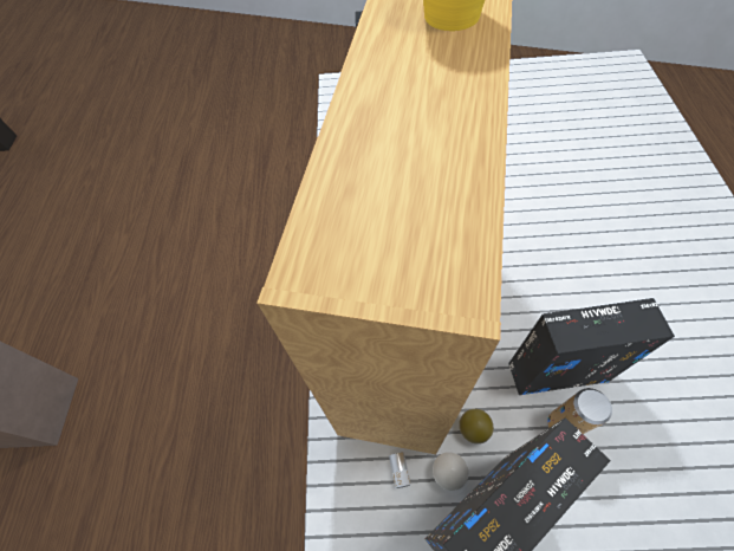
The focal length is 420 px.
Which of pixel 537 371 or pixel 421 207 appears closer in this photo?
pixel 421 207

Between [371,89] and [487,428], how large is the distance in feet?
1.78

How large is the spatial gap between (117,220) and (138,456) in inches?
48.87

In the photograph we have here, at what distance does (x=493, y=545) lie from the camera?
1.323ft

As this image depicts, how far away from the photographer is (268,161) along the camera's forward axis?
2.38 metres

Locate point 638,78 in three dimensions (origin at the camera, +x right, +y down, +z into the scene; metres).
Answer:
(0.764, -0.553, 1.193)

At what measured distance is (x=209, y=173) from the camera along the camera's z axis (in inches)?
92.90

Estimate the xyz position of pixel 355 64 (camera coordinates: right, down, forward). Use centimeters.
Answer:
(-1.3, -22.6, 45.3)

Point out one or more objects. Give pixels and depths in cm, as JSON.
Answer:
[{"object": "battery", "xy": [400, 470], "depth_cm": 68.4}, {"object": "box", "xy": [588, 345], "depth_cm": 58.2}, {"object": "ball", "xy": [476, 426], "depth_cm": 68.4}]

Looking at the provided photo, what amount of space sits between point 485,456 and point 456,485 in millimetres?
87

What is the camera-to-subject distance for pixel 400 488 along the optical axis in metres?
0.69

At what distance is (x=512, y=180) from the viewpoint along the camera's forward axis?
40.36 inches

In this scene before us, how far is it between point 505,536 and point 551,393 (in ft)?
1.33

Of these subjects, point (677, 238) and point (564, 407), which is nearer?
point (564, 407)

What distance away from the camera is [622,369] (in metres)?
0.70

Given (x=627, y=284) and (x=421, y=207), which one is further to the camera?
(x=627, y=284)

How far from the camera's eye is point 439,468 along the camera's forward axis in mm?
662

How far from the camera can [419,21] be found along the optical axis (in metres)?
0.49
